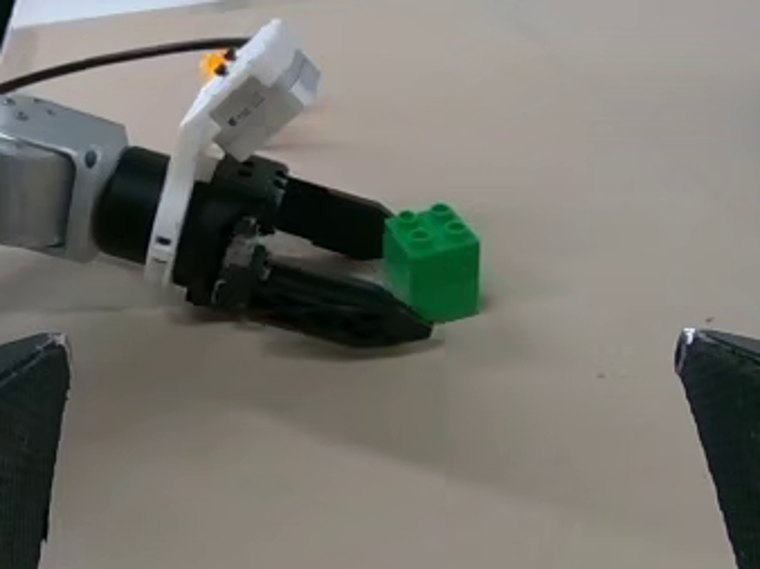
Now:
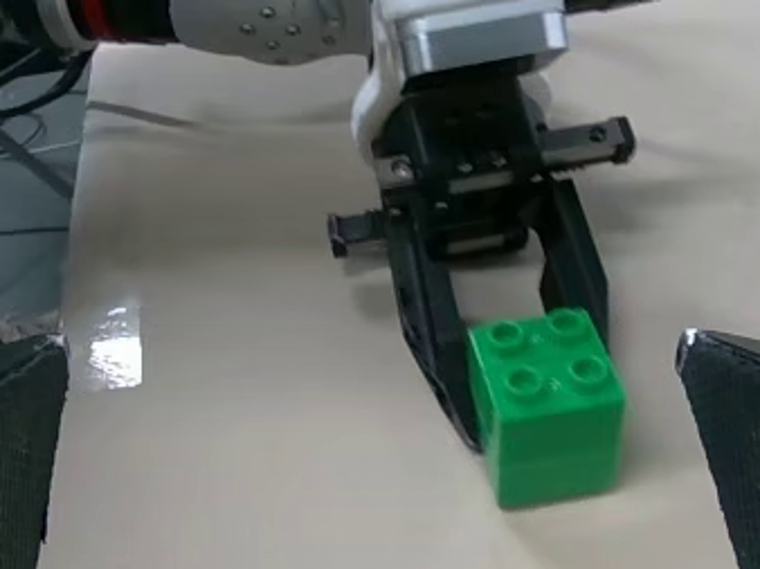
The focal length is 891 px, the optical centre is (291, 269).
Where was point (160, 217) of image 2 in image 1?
out of view
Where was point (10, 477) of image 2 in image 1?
on the gripper
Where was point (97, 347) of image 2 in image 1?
out of view
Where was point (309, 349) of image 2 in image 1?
out of view
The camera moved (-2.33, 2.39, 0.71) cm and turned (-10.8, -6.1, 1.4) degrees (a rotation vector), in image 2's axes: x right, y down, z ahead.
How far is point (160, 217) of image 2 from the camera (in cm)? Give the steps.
Match in image 1: out of view, so can't triangulate
Depth by eye ~ 33.1 cm
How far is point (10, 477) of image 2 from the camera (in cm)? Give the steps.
Match in image 1: it moves with the camera, so can't triangulate
Depth by eye ~ 8.0 cm
